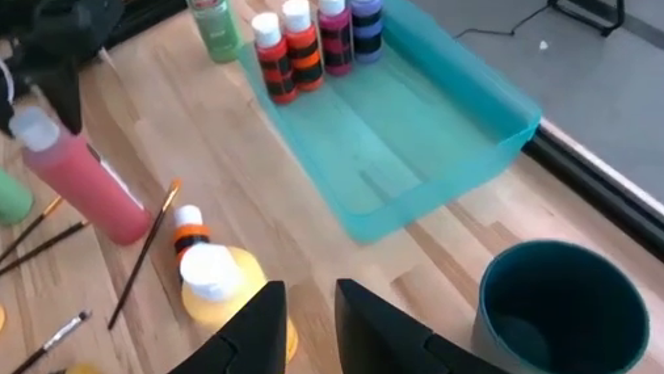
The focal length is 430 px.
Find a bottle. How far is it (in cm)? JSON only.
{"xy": [62, 158], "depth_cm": 33.0}
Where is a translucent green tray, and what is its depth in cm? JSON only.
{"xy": [408, 130], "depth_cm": 44.2}
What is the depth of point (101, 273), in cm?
43.2
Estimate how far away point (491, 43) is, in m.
1.585
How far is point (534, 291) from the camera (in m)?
0.291
